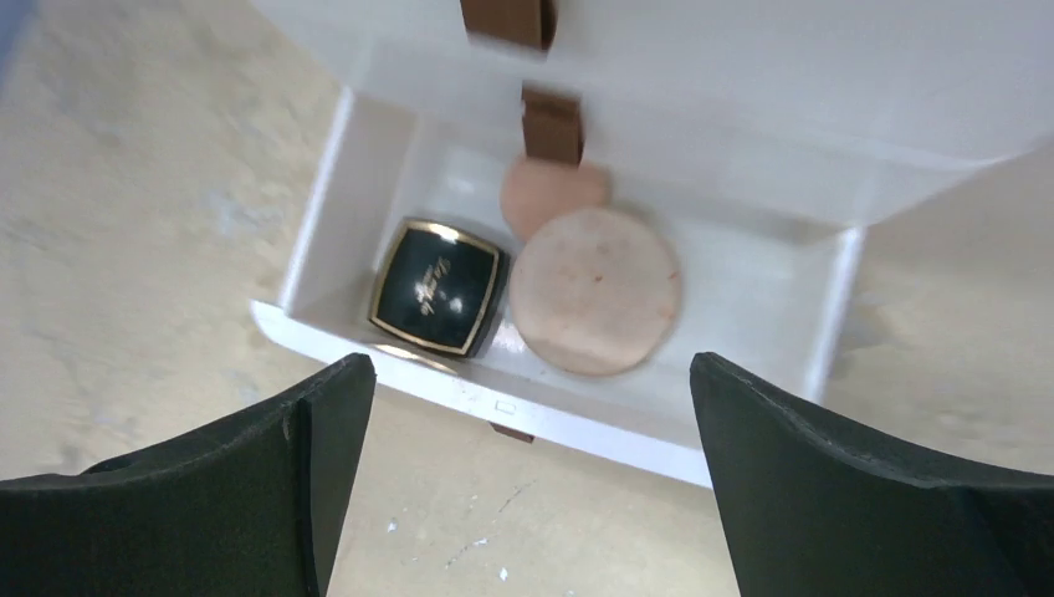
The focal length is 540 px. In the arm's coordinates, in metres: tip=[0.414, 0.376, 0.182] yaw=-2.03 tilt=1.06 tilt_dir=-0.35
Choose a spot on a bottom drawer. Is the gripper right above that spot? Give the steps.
Bottom drawer: pixel (412, 164)
Where the gripper would land: (584, 375)
Gap right in the image ~ -0.106 m
Gap up in the image ~ 0.131 m
Image right, in the arm's axes = (cos(yaw), sin(yaw)) = (cos(-2.03), sin(-2.03)) = (-0.443, -0.896)
Image up, in the arm's axes = (-sin(yaw), cos(yaw)) = (0.896, -0.443)
Move = gap right * image right + gap up * image up = -0.106 * (-0.443, -0.896) + 0.131 * (0.896, -0.443) = (0.164, 0.037) m
Target = tip + move = (0.414, 0.376) + (0.164, 0.037) = (0.578, 0.413) m
Length of the move = sqrt(0.164**2 + 0.037**2) = 0.168 m
Lined up (within 0.02 m)? 0.168 >= 0.02, so no
